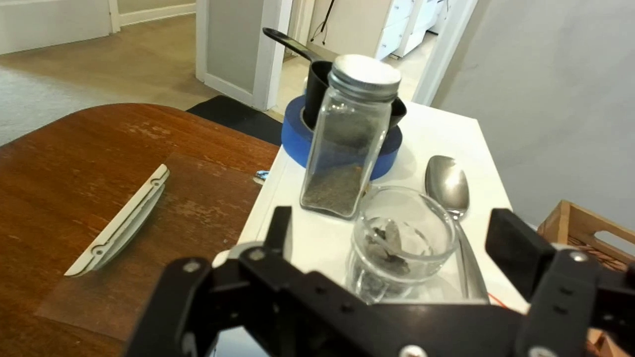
- the taller jar size along longest axis: 0.108m.
- the taller jar width (real): 0.042m.
